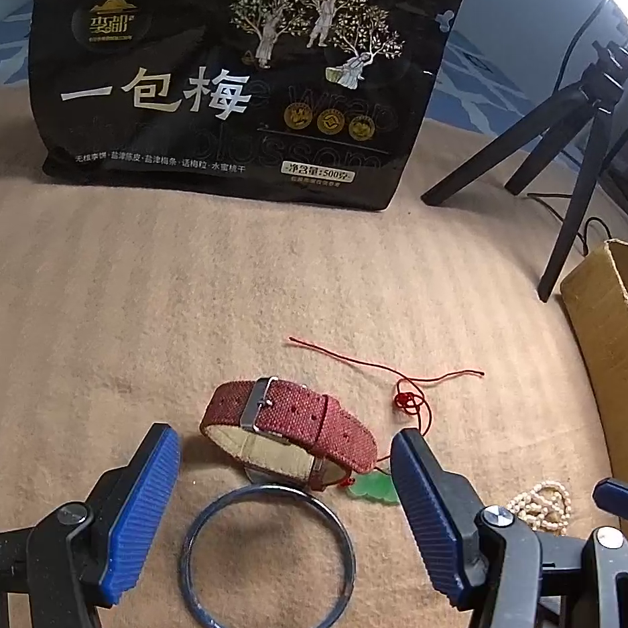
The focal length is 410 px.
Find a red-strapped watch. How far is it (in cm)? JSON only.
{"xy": [278, 426], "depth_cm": 12.6}
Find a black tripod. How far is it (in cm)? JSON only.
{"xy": [594, 96], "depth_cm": 18.8}
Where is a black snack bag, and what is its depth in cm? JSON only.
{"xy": [177, 70], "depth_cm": 19.3}
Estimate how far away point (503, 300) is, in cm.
25.8
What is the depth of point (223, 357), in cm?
19.0
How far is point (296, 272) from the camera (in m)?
0.23
